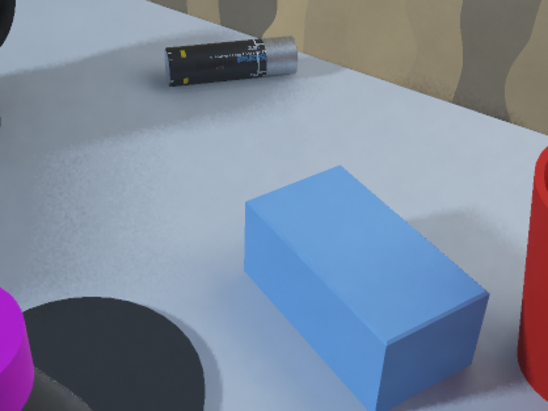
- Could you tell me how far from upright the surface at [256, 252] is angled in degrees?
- Approximately 0°.
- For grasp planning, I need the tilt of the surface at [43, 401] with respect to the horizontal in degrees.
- Approximately 63°.
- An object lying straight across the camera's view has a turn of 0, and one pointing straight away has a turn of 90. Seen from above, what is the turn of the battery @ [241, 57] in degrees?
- Approximately 14°.
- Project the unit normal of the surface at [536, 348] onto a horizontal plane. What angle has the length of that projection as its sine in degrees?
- Approximately 82°.
